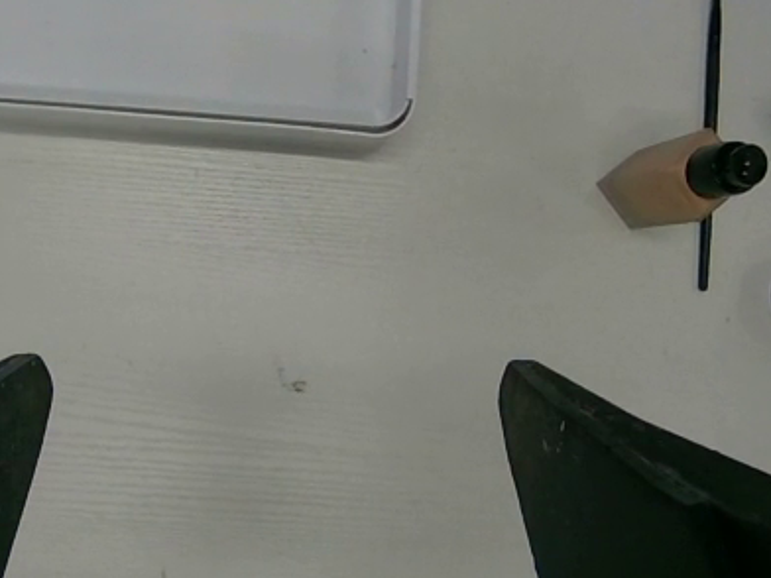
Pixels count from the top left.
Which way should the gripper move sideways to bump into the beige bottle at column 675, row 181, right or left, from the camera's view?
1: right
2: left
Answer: 1
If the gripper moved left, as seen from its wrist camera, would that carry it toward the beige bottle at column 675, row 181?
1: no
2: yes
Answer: 1
